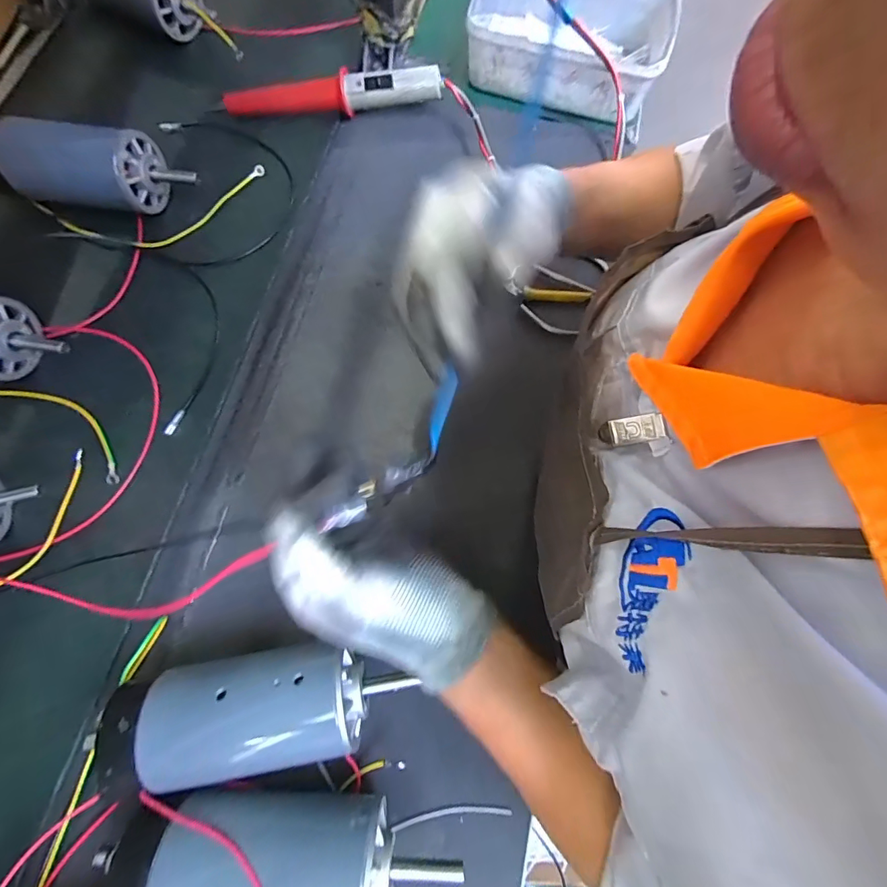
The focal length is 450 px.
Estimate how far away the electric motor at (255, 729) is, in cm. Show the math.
Endpoints: (94, 742), (415, 685)
Actual size ≈ 22.7 cm
Size in pixels = √((415 − 94)² + (742 − 685)²) = 326 px
Depth = focal length × actual size / size in pixels = 450 × 22.7 / 326 = 31.3 cm
